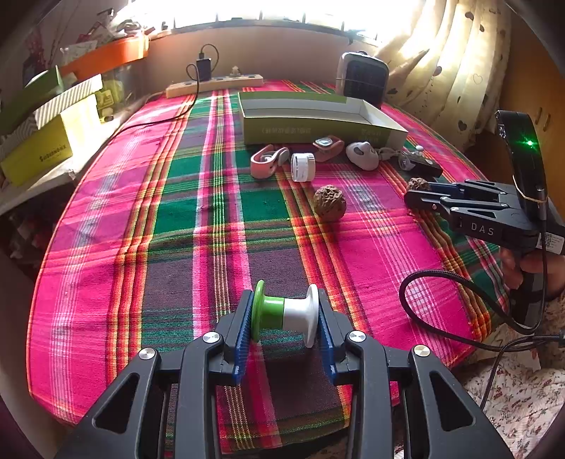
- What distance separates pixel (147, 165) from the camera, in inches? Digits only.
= 8.4
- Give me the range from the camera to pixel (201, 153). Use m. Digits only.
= 0.231
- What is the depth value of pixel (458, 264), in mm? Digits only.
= 158
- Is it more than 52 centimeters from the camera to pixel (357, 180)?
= no
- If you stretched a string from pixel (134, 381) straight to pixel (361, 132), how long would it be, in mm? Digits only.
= 321
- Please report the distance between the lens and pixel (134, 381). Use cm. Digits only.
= 4.7
